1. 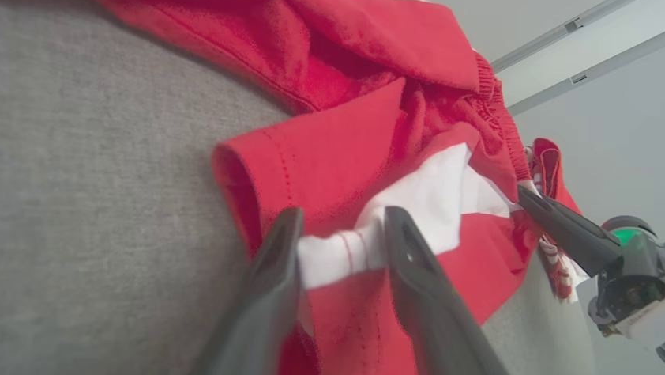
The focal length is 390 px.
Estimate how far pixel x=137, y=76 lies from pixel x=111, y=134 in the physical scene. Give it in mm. Estimated: 23 mm.
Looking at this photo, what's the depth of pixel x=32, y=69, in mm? It's 96 mm away.
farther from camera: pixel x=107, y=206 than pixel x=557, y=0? No.
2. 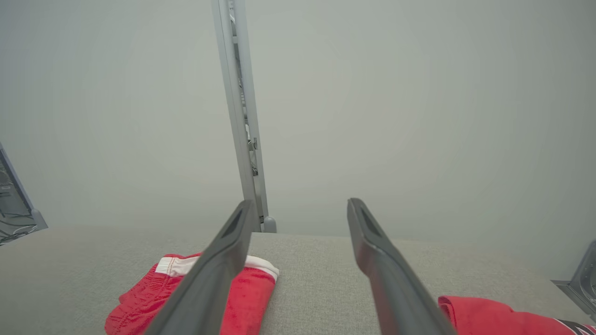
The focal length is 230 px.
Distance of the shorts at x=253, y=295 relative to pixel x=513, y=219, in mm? Approximately 715 mm.
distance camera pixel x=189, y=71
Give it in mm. Roughly 641 mm from the viewpoint.
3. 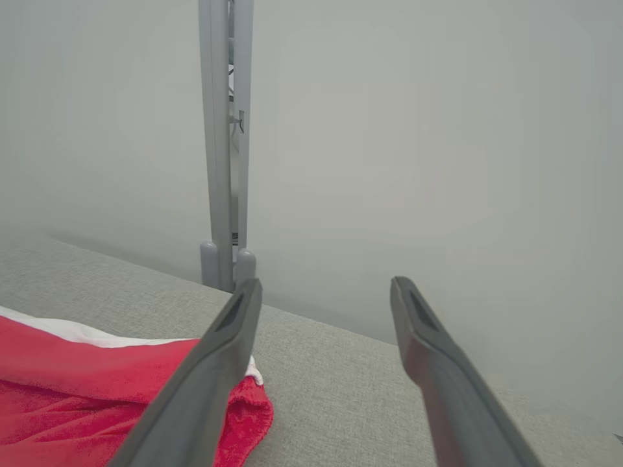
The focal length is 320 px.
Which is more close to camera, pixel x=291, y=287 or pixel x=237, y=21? Pixel x=237, y=21 is closer.
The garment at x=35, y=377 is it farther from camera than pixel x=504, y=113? No.
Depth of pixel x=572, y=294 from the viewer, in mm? The depth is 471 mm.
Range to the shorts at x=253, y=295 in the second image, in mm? 257 mm, roughly.
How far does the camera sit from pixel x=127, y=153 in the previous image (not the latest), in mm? Depth: 771 mm.
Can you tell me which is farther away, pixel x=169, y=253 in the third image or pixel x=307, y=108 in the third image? Probably pixel x=169, y=253 in the third image.
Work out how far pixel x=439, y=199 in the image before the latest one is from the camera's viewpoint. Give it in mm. The depth is 624 mm.
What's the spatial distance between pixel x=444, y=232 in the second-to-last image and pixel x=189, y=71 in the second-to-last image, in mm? About 848 mm apart.
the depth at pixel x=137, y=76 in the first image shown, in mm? About 118 mm from the camera.
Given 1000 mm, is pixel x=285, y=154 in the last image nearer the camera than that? Yes.
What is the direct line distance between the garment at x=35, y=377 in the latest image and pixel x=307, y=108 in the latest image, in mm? My estimate is 448 mm.
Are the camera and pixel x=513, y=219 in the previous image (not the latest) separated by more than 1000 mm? No.
